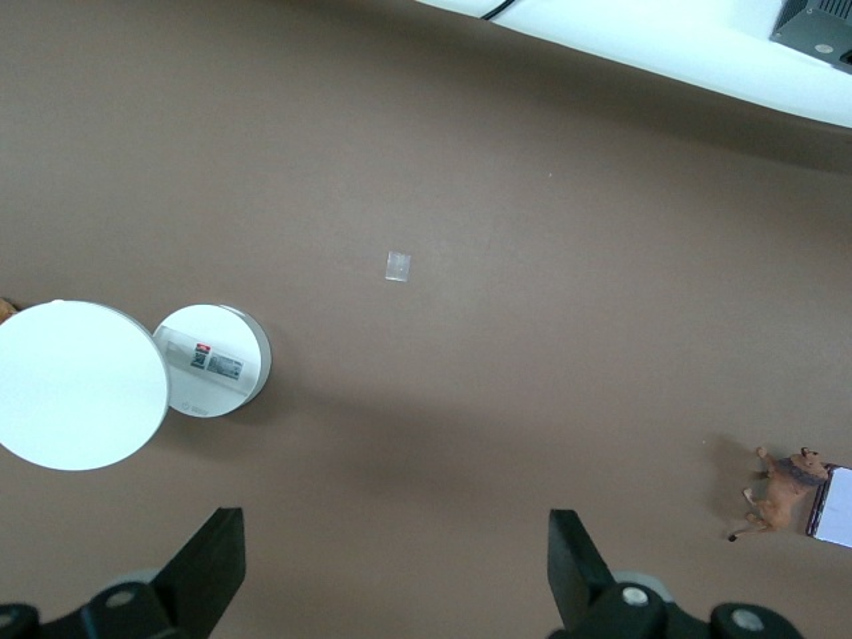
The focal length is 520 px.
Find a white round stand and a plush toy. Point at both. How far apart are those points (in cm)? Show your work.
White round stand: pixel (217, 352), depth: about 53.2 cm
Plush toy: pixel (794, 475), depth: about 52.7 cm
Offset across the image: about 60.8 cm
Depth offset = 53.2 - 52.7 = 0.5 cm
Straight-line distance = sqrt(offset across the image^2 + depth offset^2) = sqrt(60.8^2 + 0.5^2) = 60.8 cm
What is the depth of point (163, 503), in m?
0.57
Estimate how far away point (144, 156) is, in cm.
55.2
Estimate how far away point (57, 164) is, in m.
0.55
